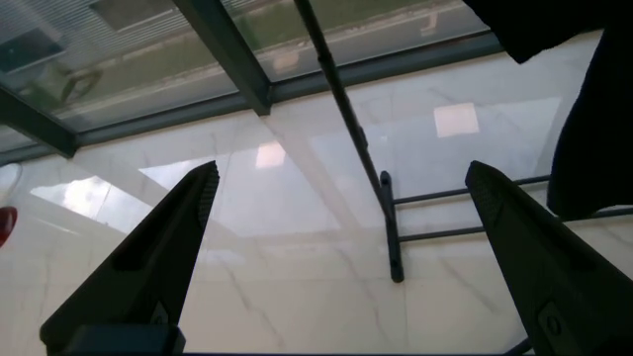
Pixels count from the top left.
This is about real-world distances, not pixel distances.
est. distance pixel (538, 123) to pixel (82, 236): 7.1 ft
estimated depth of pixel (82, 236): 5.5 ft
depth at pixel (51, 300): 5.1 ft
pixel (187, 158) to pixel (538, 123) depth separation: 1.6 ft
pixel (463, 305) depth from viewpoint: 3.3 ft
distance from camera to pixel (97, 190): 5.9 ft
